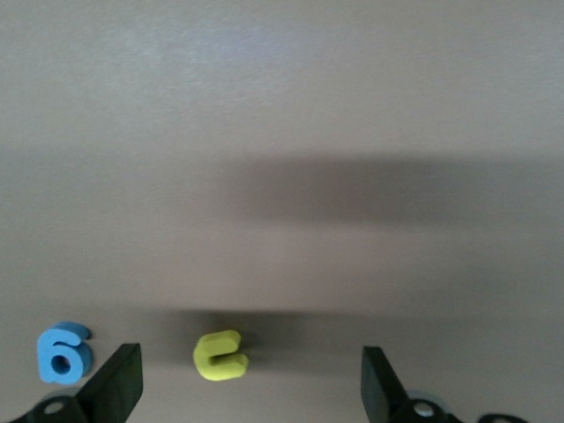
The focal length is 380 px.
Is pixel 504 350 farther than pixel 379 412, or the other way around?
pixel 504 350

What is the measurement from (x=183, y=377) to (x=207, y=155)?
118 millimetres

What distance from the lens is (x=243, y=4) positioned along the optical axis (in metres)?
0.154

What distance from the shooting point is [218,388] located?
0.645ft

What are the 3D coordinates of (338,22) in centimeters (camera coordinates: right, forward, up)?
(2.3, 15.4, 7.8)

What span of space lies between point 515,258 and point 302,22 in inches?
5.64

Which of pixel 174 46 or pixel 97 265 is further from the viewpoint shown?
pixel 97 265

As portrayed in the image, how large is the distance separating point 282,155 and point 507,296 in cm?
12.7

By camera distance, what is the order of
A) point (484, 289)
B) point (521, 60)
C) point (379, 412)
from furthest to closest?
point (484, 289)
point (521, 60)
point (379, 412)

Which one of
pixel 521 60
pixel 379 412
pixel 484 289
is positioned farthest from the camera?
pixel 484 289

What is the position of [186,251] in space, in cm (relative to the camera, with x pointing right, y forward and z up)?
(-4.6, 18.0, -1.9)

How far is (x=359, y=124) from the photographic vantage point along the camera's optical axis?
0.163 m

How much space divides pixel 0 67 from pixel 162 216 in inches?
3.75

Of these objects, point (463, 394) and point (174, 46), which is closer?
point (174, 46)

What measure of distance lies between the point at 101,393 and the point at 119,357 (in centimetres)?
1.9

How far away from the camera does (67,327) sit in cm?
18.5

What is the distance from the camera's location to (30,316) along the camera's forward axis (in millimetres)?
191

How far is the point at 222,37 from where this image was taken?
15.7cm

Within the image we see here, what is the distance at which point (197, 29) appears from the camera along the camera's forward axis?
0.515 ft

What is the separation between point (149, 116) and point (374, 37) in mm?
102

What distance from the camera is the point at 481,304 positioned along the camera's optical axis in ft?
0.591

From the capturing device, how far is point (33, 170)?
173 mm

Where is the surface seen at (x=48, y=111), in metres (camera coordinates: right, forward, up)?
(-0.105, 0.167, 0.045)
